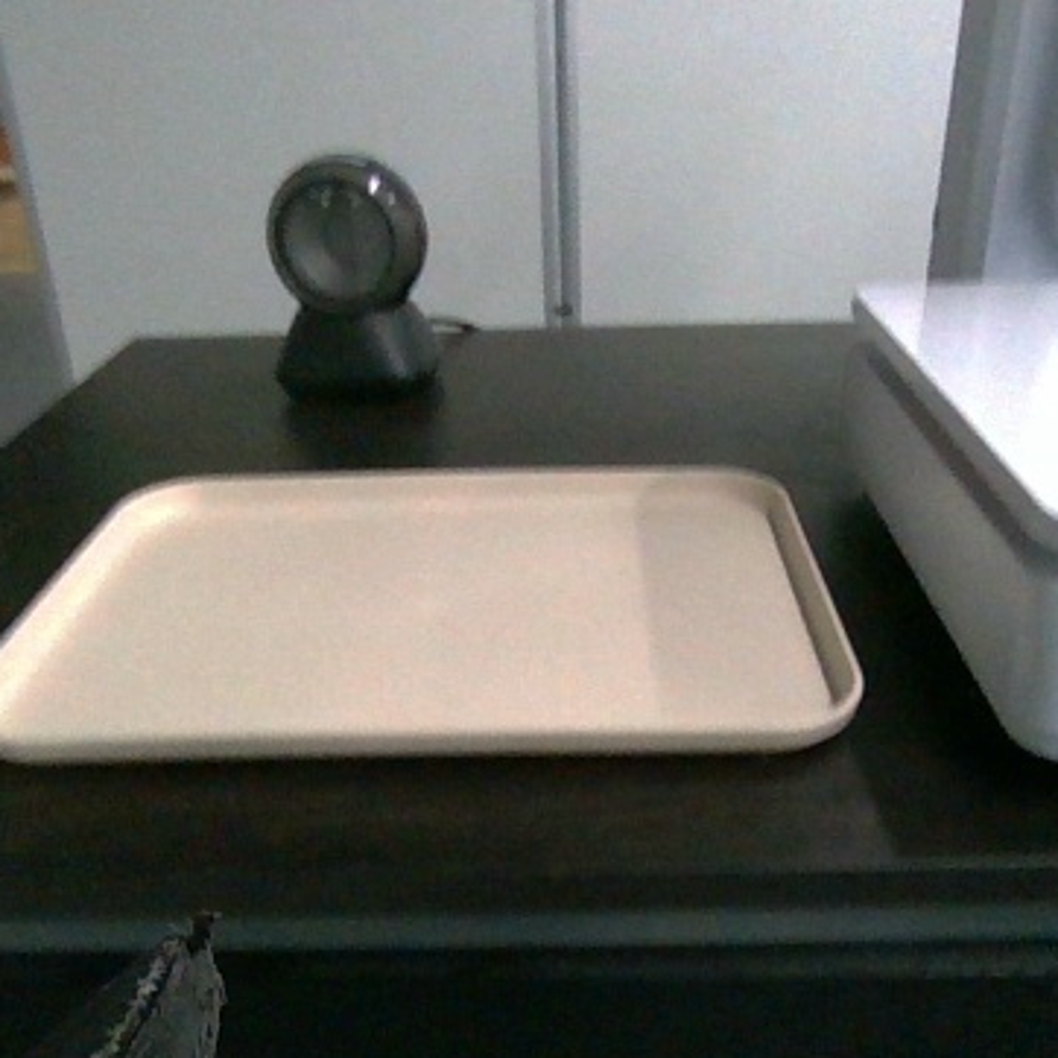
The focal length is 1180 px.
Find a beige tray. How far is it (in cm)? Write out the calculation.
Pixel: (419, 609)
Edges: (20, 621), (832, 607)
Apparent span = √((832 − 20)² + (621 − 607)²) = 812 px
Actual span ≈ 30.5 cm
Distance from the camera = focal length × actual span / apparent span = 1180 × 30.5 / 812 = 44.3 cm
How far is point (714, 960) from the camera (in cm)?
33.7
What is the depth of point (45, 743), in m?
0.380
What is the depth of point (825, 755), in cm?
37.6
